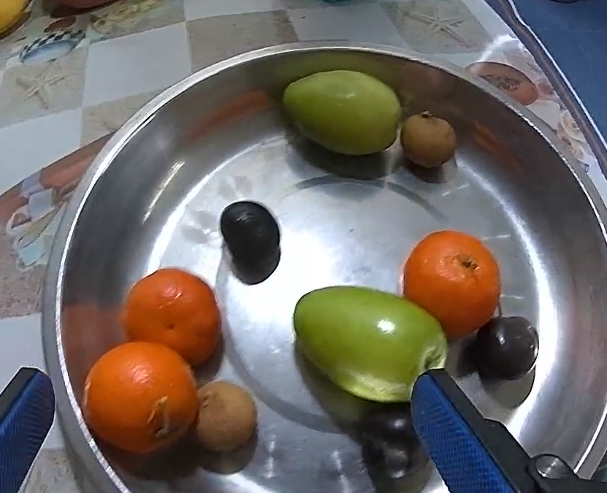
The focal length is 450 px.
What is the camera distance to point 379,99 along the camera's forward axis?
0.626 feet

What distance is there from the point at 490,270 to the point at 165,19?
0.828ft

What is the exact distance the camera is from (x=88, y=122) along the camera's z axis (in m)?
0.224

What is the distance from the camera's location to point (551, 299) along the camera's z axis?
0.180m

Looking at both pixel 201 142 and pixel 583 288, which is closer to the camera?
pixel 583 288

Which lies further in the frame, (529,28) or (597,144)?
(529,28)

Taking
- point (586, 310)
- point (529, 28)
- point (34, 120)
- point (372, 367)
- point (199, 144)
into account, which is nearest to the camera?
point (372, 367)

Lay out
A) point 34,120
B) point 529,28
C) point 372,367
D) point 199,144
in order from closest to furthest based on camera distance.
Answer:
point 372,367 < point 199,144 < point 34,120 < point 529,28

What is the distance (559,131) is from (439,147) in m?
0.098

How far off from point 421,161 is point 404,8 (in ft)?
0.478

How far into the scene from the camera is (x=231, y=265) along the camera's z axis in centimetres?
19.0

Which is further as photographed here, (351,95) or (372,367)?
(351,95)

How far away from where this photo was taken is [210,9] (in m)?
0.270

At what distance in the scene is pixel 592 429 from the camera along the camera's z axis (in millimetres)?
132

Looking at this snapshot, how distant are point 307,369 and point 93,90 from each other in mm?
200

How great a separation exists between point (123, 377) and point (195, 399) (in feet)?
0.081

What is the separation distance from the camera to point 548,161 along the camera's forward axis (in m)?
0.187

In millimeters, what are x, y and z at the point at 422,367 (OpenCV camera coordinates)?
(40, 39, 140)

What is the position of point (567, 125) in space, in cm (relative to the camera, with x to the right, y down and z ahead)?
(16.4, -7.2, 23.3)

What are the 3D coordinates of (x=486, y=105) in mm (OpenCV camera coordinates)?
(92, -68, 200)

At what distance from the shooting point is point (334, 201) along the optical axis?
0.206 m

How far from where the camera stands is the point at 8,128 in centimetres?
22.2

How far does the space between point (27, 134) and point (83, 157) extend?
0.048 metres
